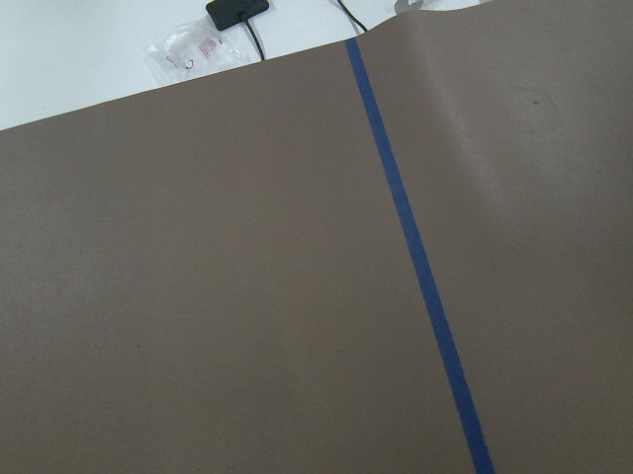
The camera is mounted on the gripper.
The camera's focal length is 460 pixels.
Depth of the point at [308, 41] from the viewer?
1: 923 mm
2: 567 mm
2
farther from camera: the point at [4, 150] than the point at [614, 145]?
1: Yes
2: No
1
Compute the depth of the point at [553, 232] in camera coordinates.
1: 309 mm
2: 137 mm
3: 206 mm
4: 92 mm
1
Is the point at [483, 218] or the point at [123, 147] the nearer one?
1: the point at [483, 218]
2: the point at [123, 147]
1
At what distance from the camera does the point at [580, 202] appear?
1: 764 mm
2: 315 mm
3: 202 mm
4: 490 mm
2
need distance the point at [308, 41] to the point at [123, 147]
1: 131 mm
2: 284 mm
2
